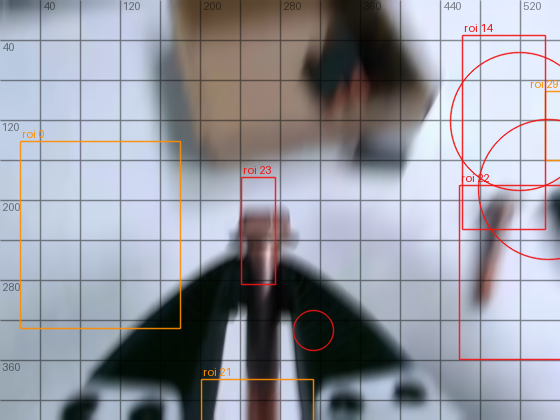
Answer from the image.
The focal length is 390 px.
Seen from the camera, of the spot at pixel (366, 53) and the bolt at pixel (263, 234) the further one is the spot at pixel (366, 53).
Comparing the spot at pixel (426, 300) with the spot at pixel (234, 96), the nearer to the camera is the spot at pixel (426, 300).
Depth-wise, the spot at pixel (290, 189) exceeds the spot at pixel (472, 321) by 4.6 centimetres.
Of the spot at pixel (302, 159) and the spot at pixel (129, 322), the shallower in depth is the spot at pixel (129, 322).
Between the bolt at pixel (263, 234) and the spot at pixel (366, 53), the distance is 28.6 centimetres.
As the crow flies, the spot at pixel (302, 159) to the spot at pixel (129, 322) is 16.9 centimetres.
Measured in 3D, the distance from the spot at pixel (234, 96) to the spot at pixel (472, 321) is 27.2 centimetres.
